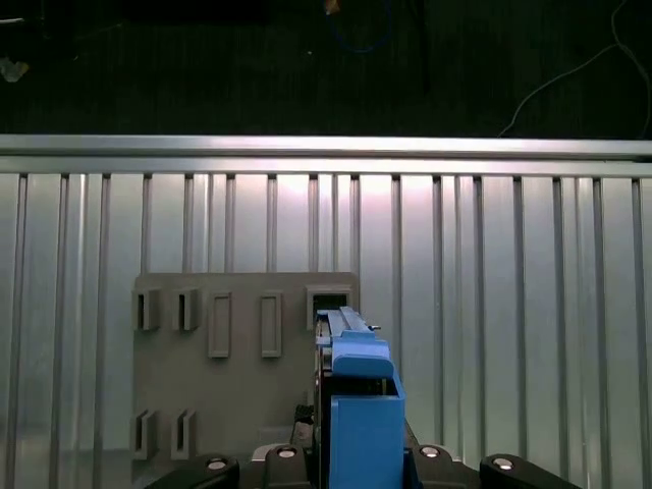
- The grey slotted plate at <245, 398> to pixel <274, 239>, how far?
[A] 0.295 meters [B] 0.148 meters [C] 0.587 meters
- B
- Of pixel <267, 134> and pixel <435, 305>, which is a longer way from the camera?
[A] pixel <435, 305> [B] pixel <267, 134>
- B
- What's the range from the camera to the grey slotted plate at <245, 398>?
[A] 0.579 meters [B] 0.365 meters [C] 0.916 meters
- B
- please estimate depth for pixel <553, 60>
[A] 0.579 meters [B] 1.188 meters
- B
- Tell me the distance between the camera and pixel <274, 239>.
[A] 0.623 meters [B] 0.382 meters
- B
- is pixel <41, 78> further away than 0.7 meters from cam
[A] Yes [B] No
- A
